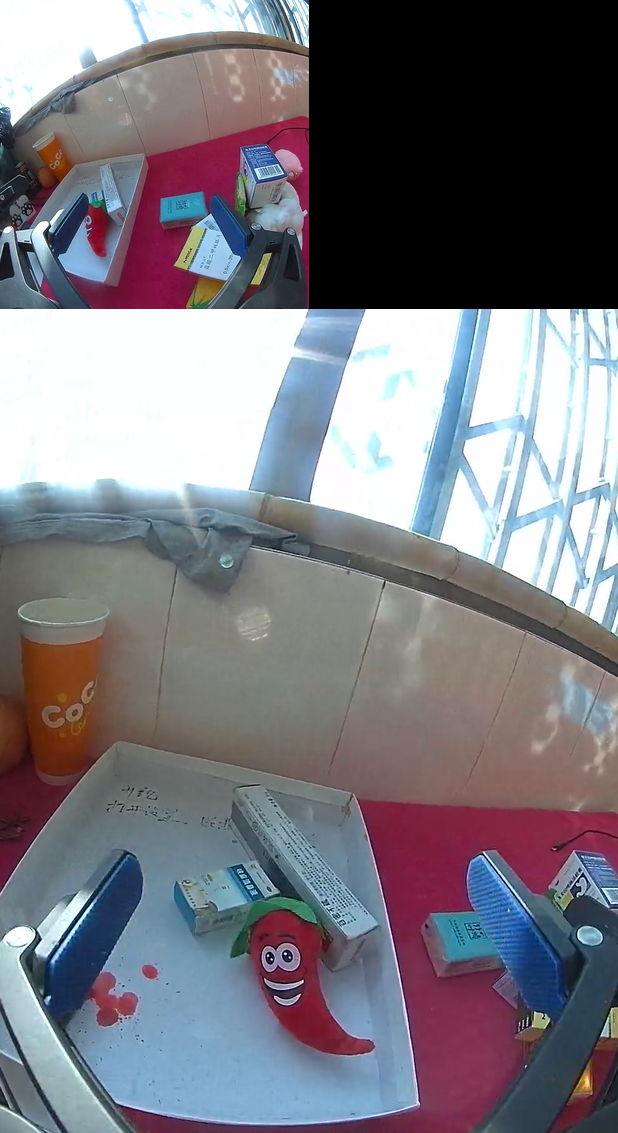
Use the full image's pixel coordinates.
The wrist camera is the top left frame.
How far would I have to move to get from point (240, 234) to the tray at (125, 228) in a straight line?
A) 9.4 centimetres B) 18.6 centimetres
B
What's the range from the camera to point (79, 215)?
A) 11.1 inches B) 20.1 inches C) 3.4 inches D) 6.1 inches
C
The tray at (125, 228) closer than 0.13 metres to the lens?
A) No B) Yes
A
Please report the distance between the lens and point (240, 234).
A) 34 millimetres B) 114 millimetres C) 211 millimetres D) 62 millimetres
D
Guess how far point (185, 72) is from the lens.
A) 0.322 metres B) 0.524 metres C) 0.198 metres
A
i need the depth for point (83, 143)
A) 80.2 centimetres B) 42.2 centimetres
B
